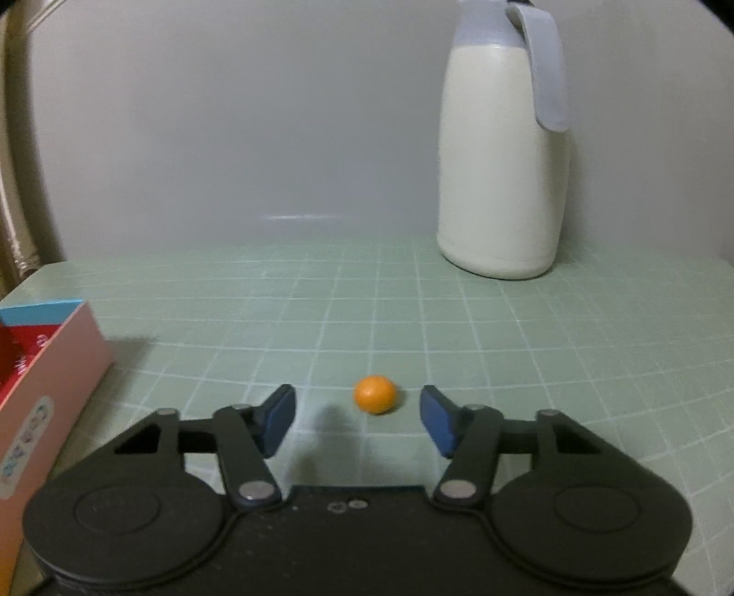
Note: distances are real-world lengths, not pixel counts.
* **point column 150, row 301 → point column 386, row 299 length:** 24.5 centimetres
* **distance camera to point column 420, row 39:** 29.8 centimetres
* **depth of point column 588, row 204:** 37.1 centimetres
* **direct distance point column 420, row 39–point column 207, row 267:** 37.2 centimetres
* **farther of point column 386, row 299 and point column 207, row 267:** Point column 207, row 267
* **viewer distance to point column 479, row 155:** 25.5 centimetres
